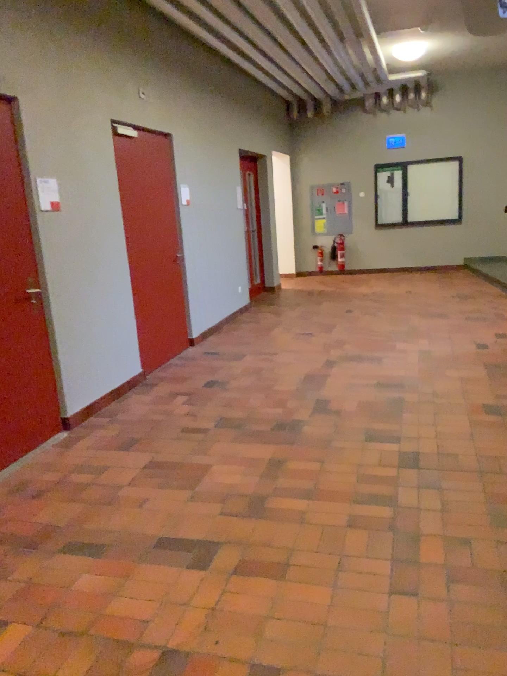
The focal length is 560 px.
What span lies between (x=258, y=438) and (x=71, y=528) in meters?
1.28

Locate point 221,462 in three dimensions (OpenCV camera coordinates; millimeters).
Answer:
(-175, 753, 3209)

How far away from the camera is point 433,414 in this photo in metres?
3.65

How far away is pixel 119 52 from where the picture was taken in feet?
15.3

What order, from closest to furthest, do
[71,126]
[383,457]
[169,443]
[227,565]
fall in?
[227,565] → [383,457] → [169,443] → [71,126]

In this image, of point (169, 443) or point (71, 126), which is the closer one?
point (169, 443)

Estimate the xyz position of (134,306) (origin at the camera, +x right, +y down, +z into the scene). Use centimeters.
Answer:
(-104, -21, 497)

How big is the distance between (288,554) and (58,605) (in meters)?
0.90

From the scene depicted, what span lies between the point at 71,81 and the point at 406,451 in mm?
3387

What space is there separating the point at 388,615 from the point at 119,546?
117 centimetres

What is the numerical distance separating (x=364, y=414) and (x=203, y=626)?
2.08 m

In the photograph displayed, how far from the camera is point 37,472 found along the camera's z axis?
10.5 feet

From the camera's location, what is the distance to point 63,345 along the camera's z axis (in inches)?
153

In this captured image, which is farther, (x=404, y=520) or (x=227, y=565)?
(x=404, y=520)

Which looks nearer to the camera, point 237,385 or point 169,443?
point 169,443

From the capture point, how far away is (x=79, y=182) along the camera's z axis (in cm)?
411

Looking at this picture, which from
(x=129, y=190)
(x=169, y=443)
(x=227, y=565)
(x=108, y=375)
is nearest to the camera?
(x=227, y=565)

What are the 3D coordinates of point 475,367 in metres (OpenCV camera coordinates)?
(1.81, 0.30, 4.54)

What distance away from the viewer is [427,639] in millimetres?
1825

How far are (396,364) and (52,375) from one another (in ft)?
9.00

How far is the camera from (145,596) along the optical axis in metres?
2.11

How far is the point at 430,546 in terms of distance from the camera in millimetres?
2285

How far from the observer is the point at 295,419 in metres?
3.75
